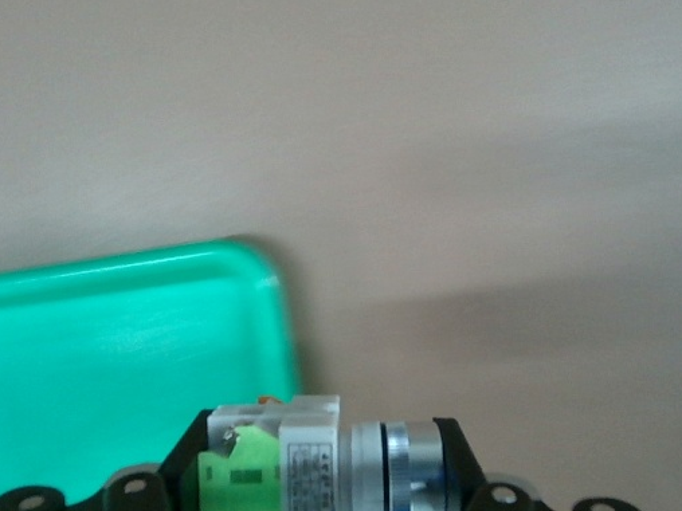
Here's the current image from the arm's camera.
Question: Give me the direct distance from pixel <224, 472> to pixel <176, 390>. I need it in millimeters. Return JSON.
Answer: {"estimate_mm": 178}

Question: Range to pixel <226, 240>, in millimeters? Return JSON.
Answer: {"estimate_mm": 260}

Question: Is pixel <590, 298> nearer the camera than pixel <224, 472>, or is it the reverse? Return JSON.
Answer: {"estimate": "pixel <224, 472>"}

